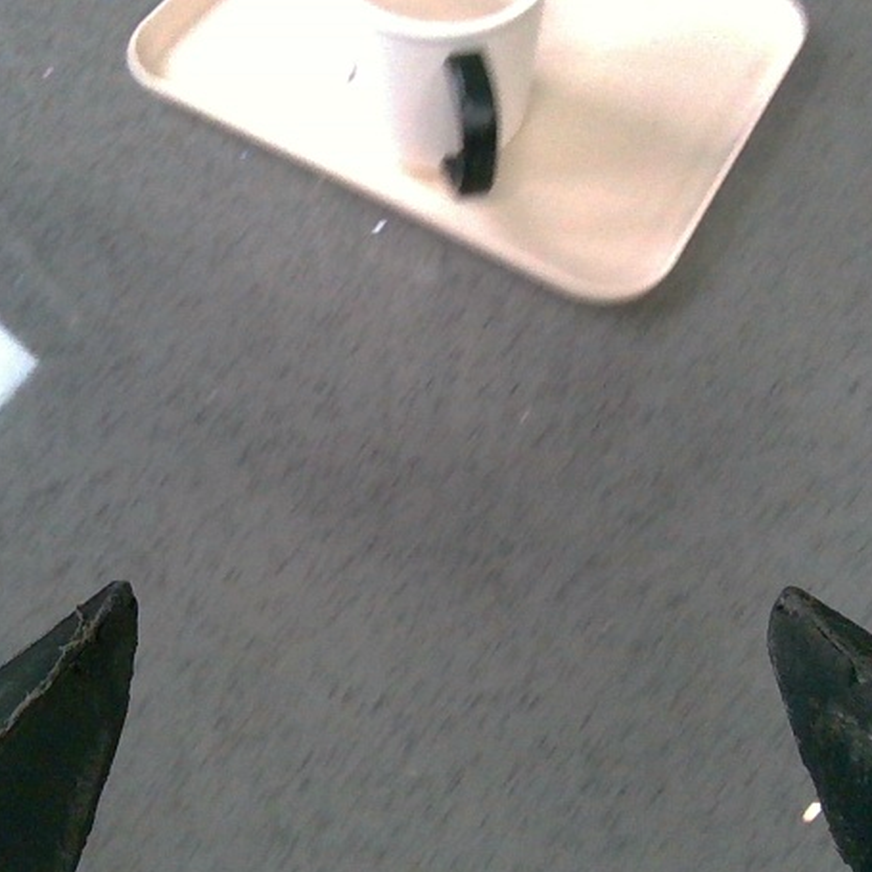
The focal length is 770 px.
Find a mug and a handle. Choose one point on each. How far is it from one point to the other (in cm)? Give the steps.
Mug: at (449, 62), depth ≈ 29.8 cm
Handle: at (474, 167), depth ≈ 32.1 cm
Gap across the image ≈ 3.6 cm
Depth gap = 32.1 - 29.8 = 2.3 cm
Distance = sqrt(gap across the image^2 + depth gap^2) = sqrt(3.6^2 + 2.3^2) = 4.3 cm
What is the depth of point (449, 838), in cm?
26.2
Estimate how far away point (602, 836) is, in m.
0.260
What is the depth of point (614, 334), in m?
0.336
